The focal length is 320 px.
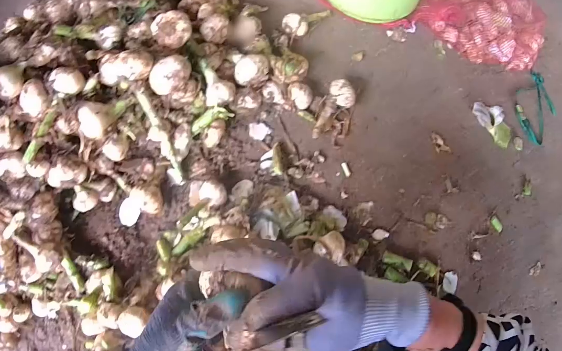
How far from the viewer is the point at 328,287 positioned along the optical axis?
0.22 m

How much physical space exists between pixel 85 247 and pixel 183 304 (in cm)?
41.4

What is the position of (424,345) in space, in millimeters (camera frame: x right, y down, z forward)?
(129, 138, 230)

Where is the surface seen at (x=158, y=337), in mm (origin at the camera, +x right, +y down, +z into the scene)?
(-101, 136, 234)

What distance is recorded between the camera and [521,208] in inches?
20.76

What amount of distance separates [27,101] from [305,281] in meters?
0.42

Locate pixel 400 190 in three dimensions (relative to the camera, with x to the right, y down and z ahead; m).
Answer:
(0.210, 0.020, 0.539)

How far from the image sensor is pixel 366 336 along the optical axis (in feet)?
0.70

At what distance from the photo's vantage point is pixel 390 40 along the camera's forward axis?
1.935 feet

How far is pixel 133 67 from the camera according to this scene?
1.229 ft

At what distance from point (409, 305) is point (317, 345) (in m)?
0.08

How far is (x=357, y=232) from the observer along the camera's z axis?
1.730 feet

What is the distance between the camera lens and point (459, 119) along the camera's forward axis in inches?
22.12

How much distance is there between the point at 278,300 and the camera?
21.5 cm

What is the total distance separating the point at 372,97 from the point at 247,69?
0.761 ft

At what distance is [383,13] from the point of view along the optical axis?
54.8cm

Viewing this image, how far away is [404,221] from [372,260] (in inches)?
3.57

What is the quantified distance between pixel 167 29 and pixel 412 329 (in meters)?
0.46
